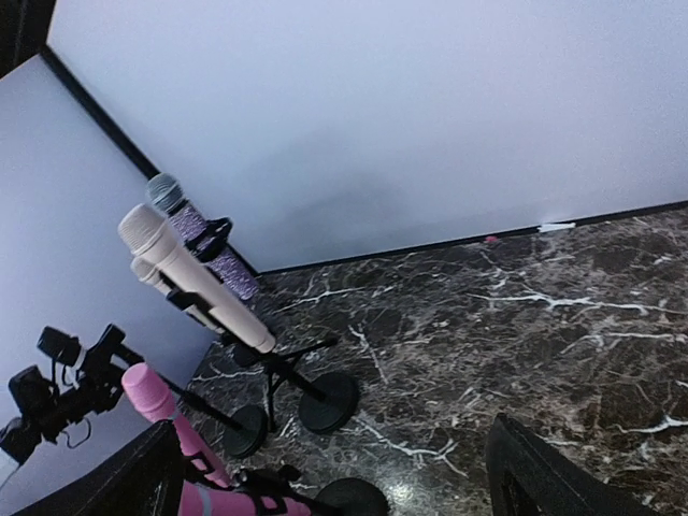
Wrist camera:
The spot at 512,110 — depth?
44.8 centimeters
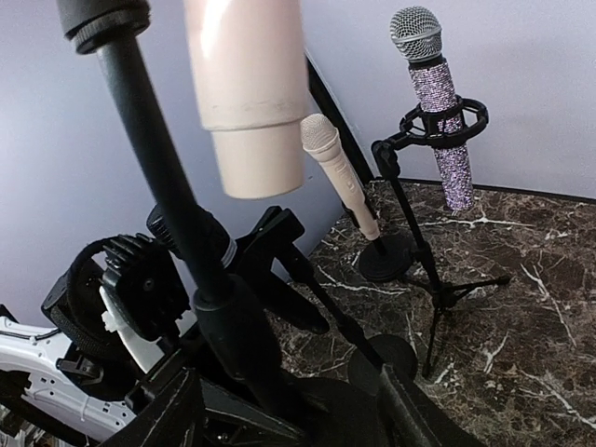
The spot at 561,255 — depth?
38.3 centimeters
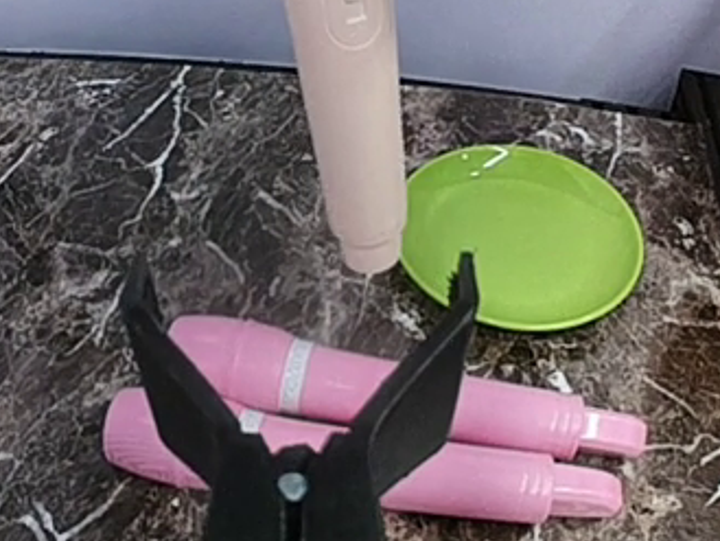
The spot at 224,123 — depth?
53.0 centimeters
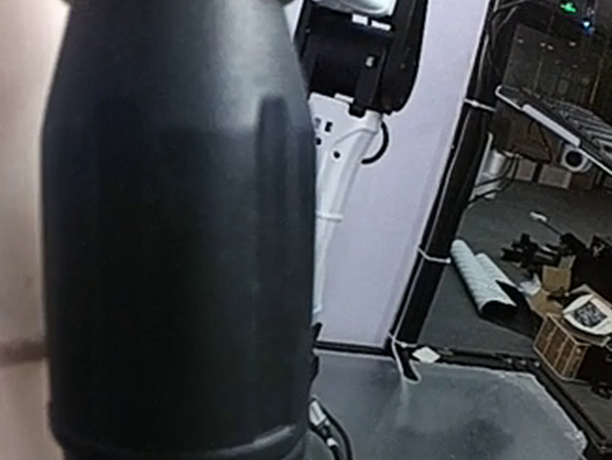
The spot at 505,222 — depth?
460.9 centimeters
